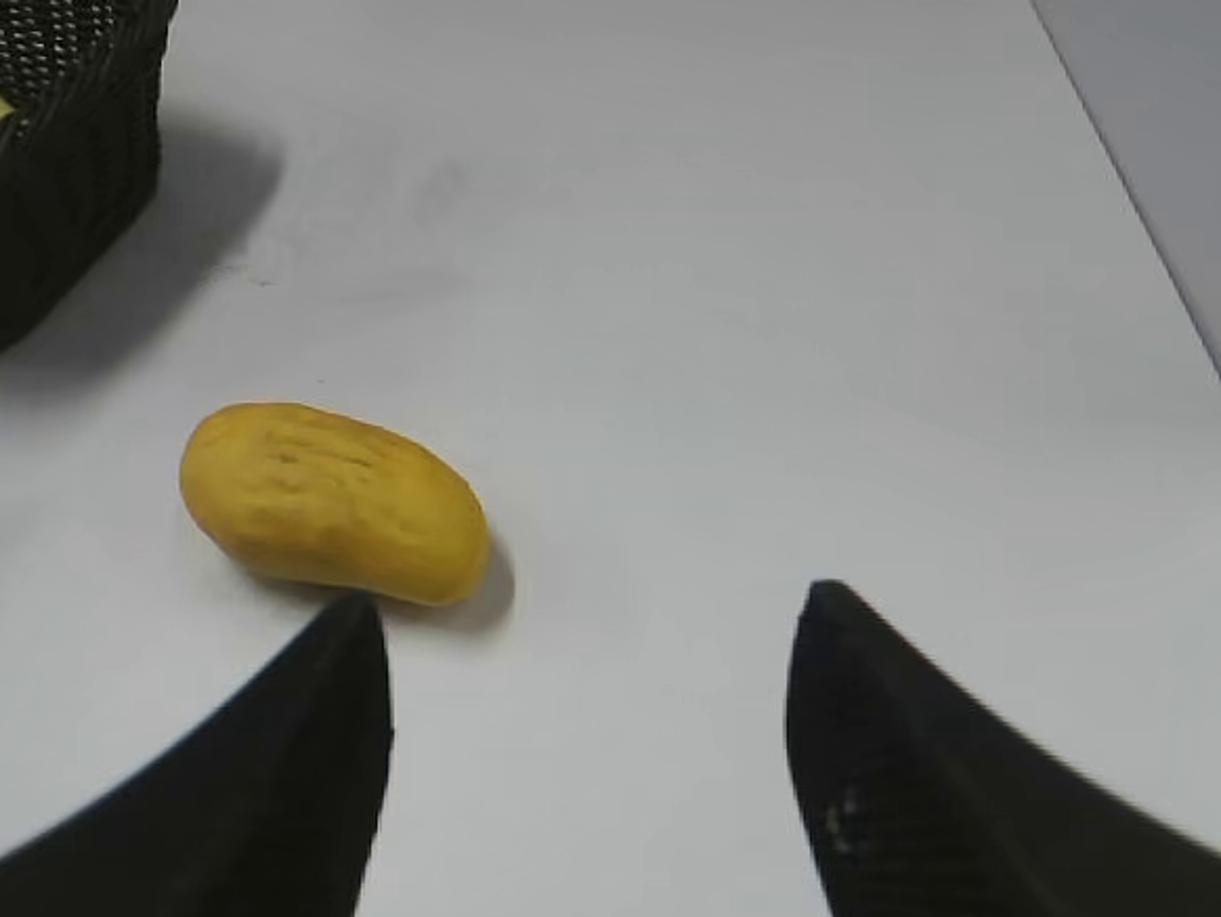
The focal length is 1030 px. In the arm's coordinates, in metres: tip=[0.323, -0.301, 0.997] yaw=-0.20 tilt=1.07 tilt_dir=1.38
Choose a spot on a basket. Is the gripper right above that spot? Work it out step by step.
Basket: at (28, 202)
Going straight down, the gripper lands: below the picture
Offset right in the picture: about -0.216 m
Offset up in the picture: about 0.274 m
Picture right, in the arm's axes = (cos(yaw), sin(yaw)) = (cos(-0.20), sin(-0.20)) = (0.980, -0.199)
Picture up, in the arm's axes = (-sin(yaw), cos(yaw)) = (0.199, 0.980)
Move = offset right * picture right + offset up * picture up = -0.216 * (0.980, -0.199) + 0.274 * (0.199, 0.980) = (-0.157, 0.312) m
New position = tip + move = (0.323, -0.301) + (-0.157, 0.312) = (0.166, 0.011) m
Distance to move = sqrt((-0.157)^2 + 0.312^2) = 0.349 m
Lined up (within 0.02 m)? 0.349 >= 0.02, so no
